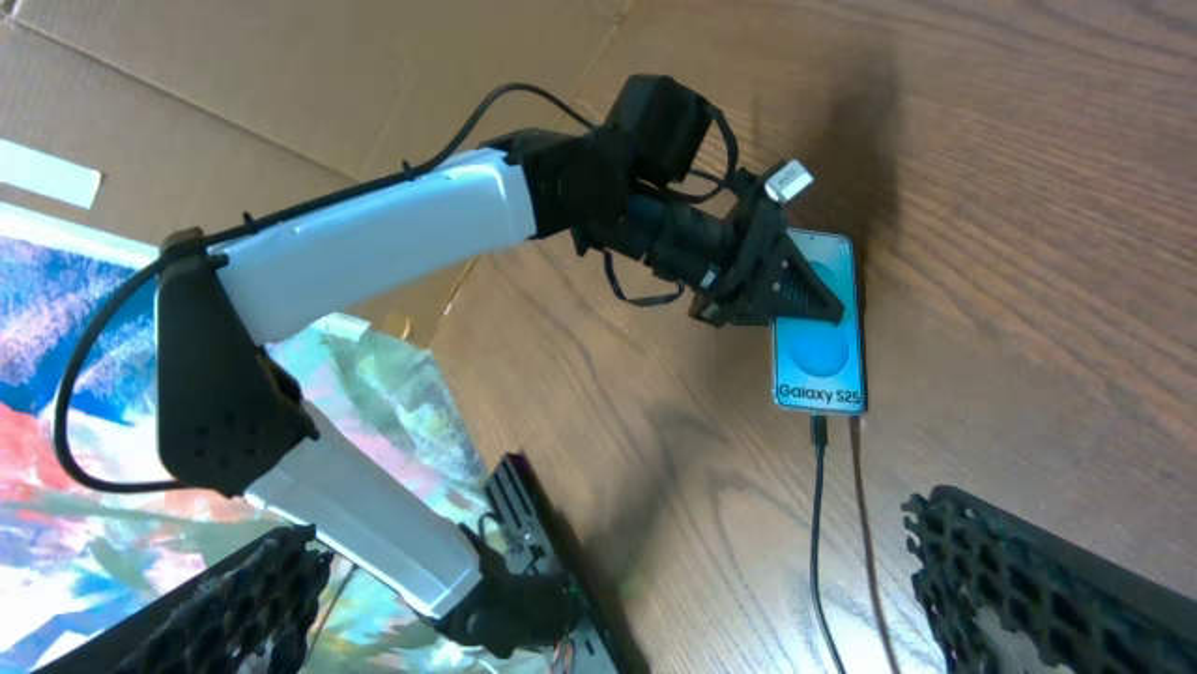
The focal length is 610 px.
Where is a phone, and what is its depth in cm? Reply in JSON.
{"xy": [816, 345], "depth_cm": 45.3}
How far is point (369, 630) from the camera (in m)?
1.276
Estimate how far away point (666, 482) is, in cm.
56.6
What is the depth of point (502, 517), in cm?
69.0
